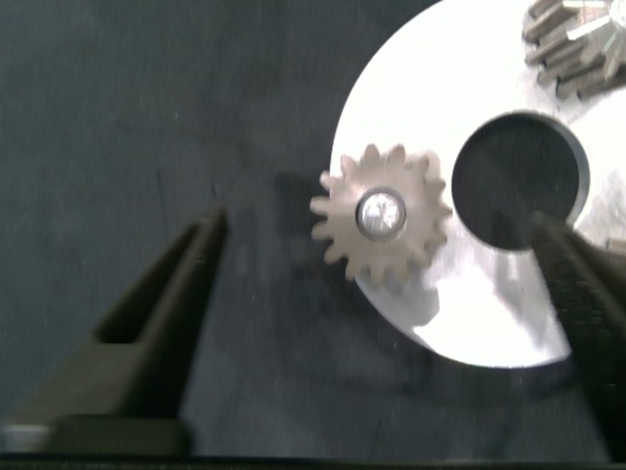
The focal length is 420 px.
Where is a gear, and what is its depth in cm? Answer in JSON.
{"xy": [385, 210], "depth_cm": 12.9}
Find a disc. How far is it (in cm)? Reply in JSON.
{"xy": [449, 78], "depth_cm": 14.7}
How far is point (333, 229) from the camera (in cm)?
13.1
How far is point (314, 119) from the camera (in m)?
0.155
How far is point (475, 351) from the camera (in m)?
0.160
